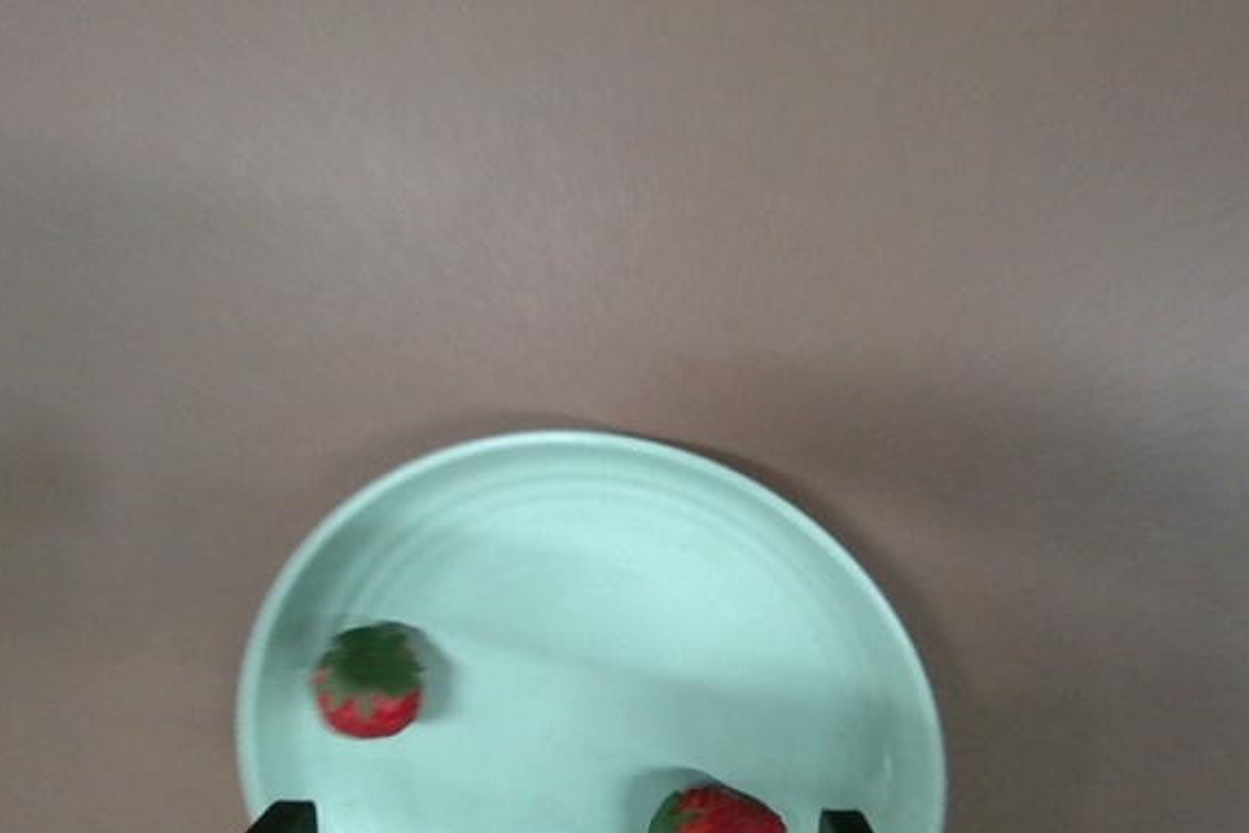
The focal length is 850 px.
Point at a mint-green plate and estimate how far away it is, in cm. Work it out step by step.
Pixel: (643, 625)
Edges: (239, 742), (941, 742)
Apparent size = 941 - 239 = 702 px
Real size ~ 20.5 cm
Depth = focal length * real size / apparent size = 850 * 20.5 / 702 = 24.8 cm
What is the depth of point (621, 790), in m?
0.269
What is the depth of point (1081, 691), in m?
0.249
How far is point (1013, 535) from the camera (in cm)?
24.2
